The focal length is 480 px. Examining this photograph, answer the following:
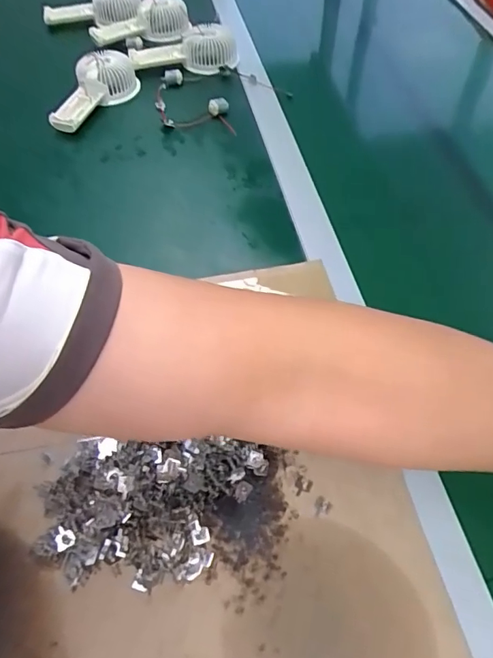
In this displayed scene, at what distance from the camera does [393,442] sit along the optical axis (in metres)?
0.281

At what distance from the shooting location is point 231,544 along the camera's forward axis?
35.6cm

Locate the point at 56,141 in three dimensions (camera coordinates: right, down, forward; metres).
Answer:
(-0.256, -0.253, 0.652)

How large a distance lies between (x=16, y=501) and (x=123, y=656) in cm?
14.1

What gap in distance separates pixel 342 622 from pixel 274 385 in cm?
19.0

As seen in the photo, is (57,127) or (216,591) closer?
(216,591)

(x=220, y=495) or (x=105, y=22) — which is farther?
(x=105, y=22)

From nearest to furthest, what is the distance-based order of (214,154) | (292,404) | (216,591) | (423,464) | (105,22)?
(292,404), (423,464), (216,591), (214,154), (105,22)

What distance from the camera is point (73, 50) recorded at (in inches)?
31.55

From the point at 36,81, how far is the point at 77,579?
79.9 cm

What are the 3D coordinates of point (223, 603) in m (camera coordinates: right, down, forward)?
(-0.016, 0.191, 0.336)

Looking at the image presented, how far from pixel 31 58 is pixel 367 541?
91.1 cm

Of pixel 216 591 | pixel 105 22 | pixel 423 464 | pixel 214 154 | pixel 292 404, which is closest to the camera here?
pixel 292 404

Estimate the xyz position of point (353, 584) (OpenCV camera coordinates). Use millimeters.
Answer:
(75, 179, 339)

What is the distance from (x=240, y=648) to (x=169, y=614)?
2.07 inches

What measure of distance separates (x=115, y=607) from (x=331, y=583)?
15.2 centimetres

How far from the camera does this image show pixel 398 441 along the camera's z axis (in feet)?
0.918

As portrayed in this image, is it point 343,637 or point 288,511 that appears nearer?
point 343,637

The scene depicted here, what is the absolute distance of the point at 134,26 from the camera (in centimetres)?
79.1

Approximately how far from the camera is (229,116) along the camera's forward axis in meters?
0.665

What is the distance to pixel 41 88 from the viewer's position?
817 mm

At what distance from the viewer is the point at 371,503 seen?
14.52 inches

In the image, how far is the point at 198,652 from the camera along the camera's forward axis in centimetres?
32.0
